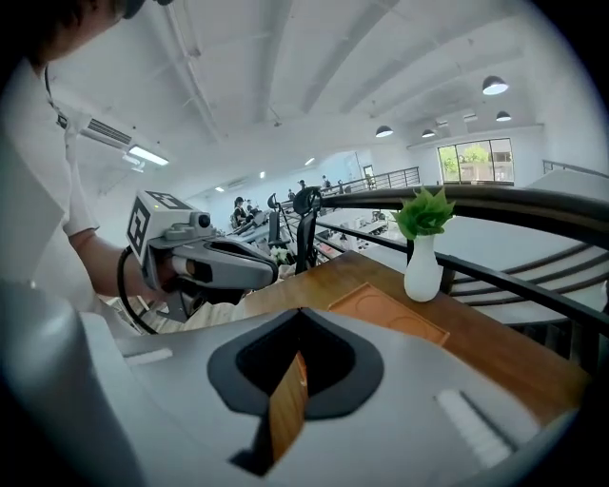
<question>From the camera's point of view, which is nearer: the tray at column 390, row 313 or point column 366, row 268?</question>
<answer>the tray at column 390, row 313</answer>
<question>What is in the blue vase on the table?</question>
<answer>The vase is actually white, and it holds a green leafy plant.</answer>
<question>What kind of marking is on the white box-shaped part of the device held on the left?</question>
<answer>It has black-and-white square marker patterns on it.</answer>
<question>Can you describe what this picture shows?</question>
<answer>It is a wide-angle view from a gripper in a large white room, with a person holding a similar device beside a wooden table and a black railing, and other people in the background.</answer>
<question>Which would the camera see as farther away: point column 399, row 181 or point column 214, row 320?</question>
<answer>point column 399, row 181</answer>
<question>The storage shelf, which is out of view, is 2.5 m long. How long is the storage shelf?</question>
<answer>The storage shelf is 2.5 m long.</answer>
